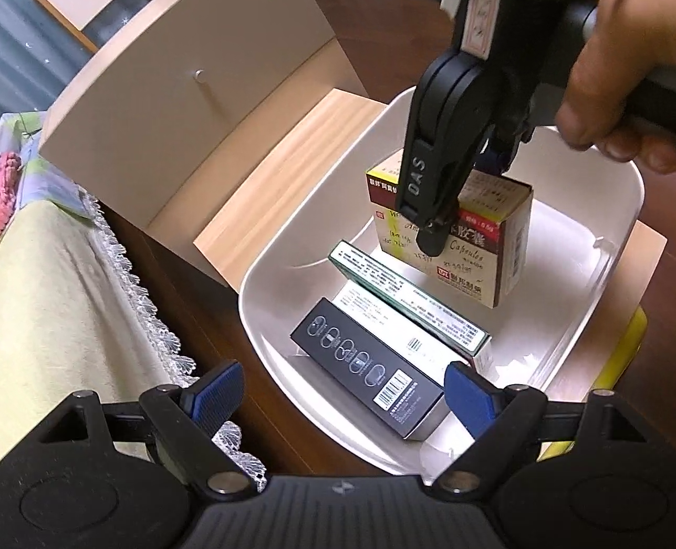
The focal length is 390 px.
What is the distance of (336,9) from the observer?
1.352 metres

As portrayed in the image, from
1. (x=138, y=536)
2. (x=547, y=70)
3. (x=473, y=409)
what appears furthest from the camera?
(x=547, y=70)

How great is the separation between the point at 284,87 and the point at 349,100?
100 mm

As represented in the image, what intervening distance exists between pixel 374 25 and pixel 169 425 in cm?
142.7

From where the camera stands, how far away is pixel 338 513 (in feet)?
0.171

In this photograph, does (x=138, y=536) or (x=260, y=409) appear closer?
(x=138, y=536)

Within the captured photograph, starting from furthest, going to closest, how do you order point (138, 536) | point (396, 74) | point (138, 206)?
point (396, 74) → point (138, 206) → point (138, 536)

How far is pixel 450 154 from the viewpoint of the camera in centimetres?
14.7

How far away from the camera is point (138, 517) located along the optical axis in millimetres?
47

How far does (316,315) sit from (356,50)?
44.24 inches

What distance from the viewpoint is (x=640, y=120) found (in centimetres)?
11.6

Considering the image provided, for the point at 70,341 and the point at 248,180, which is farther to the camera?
the point at 248,180

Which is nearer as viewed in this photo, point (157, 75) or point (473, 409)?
point (473, 409)

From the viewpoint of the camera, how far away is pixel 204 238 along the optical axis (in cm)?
55.6

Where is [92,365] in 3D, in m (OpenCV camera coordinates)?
(-0.265, 0.098, 0.359)

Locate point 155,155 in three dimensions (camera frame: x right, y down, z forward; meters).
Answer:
(-0.241, -0.156, 0.463)

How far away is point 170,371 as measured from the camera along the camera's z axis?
528 mm

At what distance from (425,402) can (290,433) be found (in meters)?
0.405

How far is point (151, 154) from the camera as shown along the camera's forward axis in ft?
1.505

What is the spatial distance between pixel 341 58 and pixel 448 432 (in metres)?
0.543

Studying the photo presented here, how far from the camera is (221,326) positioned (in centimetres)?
77.6

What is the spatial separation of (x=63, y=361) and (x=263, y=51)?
1.504ft

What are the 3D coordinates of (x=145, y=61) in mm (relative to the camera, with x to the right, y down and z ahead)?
(-235, -257, 387)
